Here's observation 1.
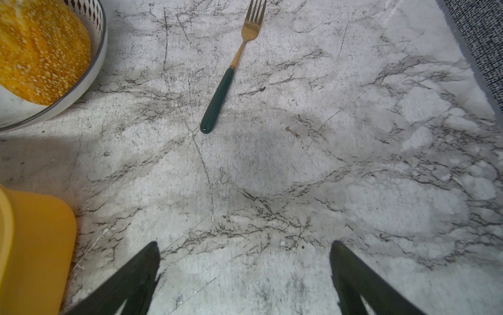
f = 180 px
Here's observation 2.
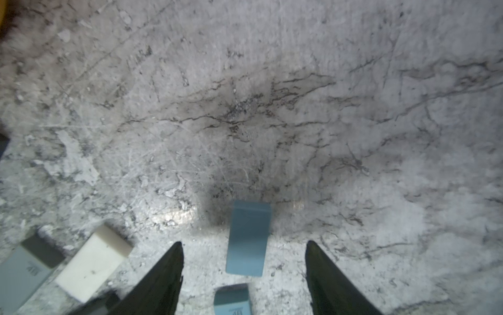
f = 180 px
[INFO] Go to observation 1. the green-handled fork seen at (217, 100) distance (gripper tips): 16.1 cm
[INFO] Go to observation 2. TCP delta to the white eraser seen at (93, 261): Left 9.8 cm, down 2.0 cm, forward 0.9 cm
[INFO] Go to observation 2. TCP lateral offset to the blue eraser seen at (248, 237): Right 0.1 cm
